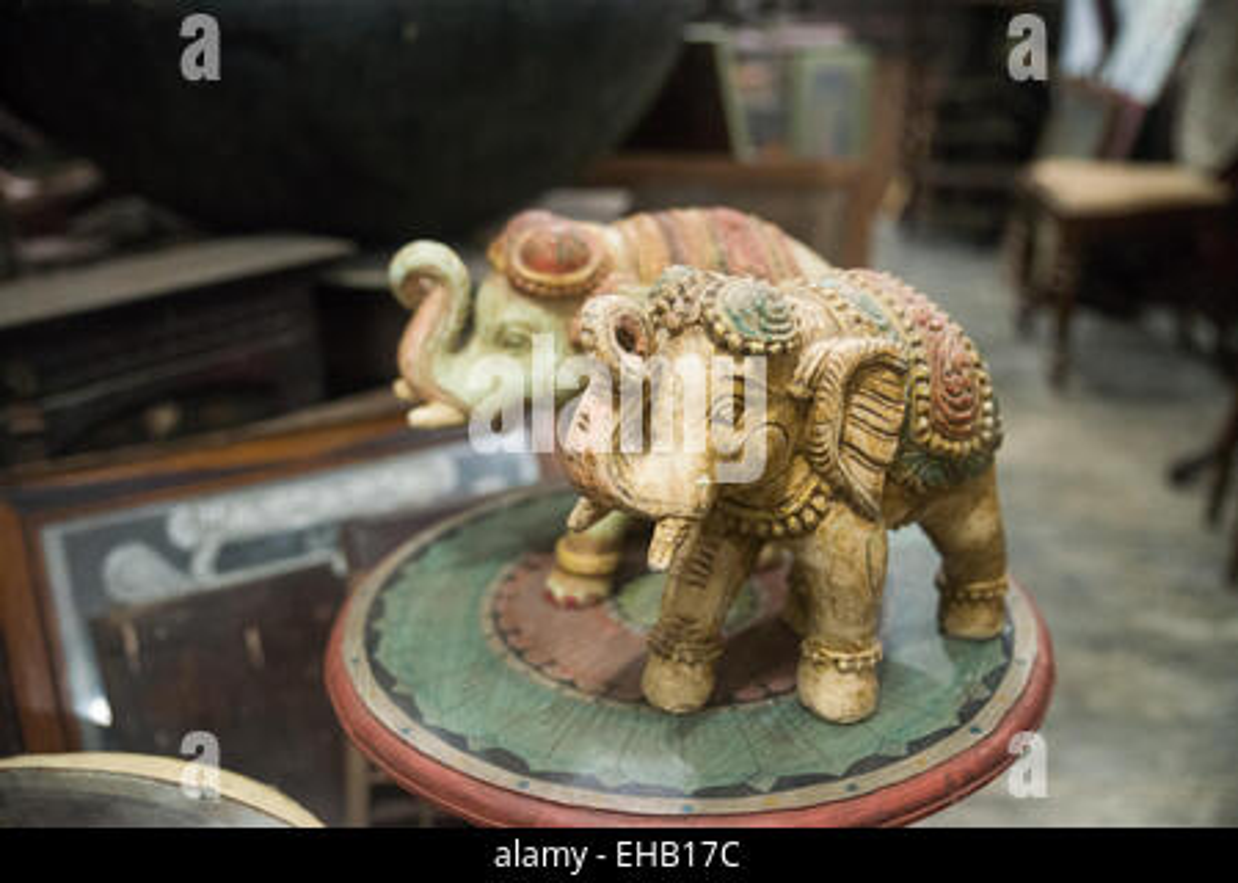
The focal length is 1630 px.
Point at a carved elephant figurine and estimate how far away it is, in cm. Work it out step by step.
Pixel: (814, 478)
Endpoints: (605, 296), (996, 633)
Size in the image = √((996 − 605)² + (633 − 296)²) = 516 px
Physical size ≈ 30.4 cm
Depth = focal length × physical size / size in the image = 1630 × 30.4 / 516 = 96.0 cm
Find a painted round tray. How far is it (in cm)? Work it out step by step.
Pixel: (624, 757)
Endpoints: (326, 663), (1038, 724)
Size in the image = √((1038 − 326)² + (724 − 663)²) = 715 px
Physical size ≈ 44.9 cm
Depth = focal length × physical size / size in the image = 1630 × 44.9 / 715 = 102.4 cm
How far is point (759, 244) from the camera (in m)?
1.12
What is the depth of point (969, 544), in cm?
104.5
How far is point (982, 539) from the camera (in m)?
1.04
